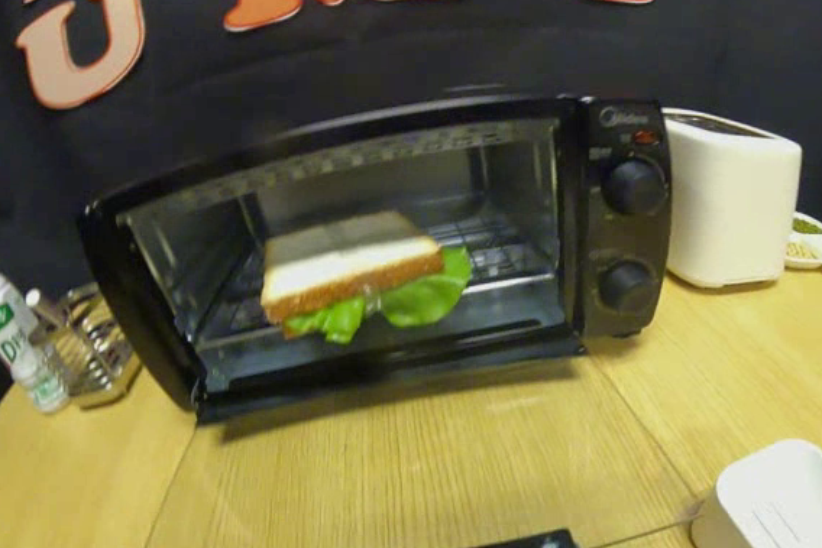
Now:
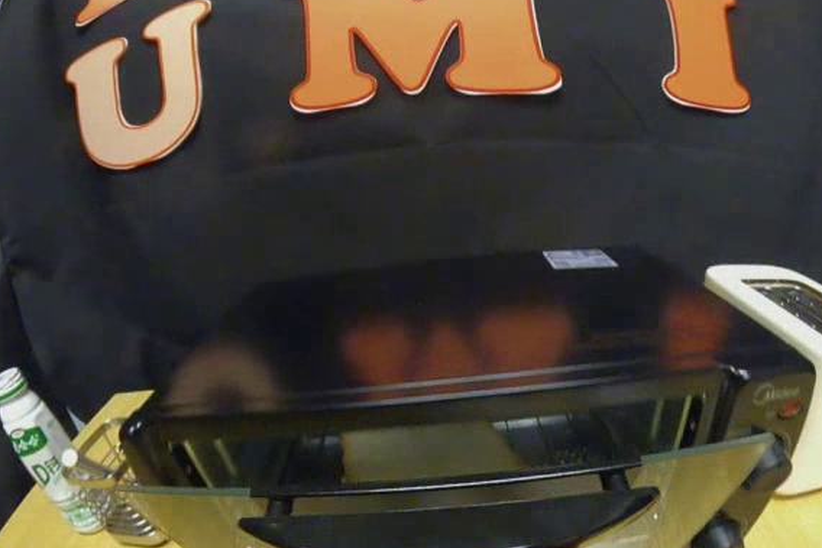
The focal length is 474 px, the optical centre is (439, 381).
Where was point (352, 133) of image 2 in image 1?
[281, 42]
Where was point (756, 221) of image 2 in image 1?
[674, 89]
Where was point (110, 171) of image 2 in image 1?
[60, 111]
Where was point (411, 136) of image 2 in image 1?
[336, 37]
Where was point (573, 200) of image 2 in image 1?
[489, 79]
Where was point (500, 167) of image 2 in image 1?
[417, 55]
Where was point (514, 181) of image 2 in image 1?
[432, 66]
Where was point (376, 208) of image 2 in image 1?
[307, 102]
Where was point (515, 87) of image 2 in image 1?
out of view
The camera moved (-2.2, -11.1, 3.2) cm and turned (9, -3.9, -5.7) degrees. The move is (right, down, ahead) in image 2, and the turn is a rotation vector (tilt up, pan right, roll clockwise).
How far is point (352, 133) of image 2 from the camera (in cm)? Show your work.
In image 1: (281, 42)
Lens distortion: too large to triangulate
Depth by eye ≈ 50.6 cm
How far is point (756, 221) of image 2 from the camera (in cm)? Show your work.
In image 1: (674, 89)
Lens distortion: too large to triangulate
Depth by eye ≈ 54.6 cm
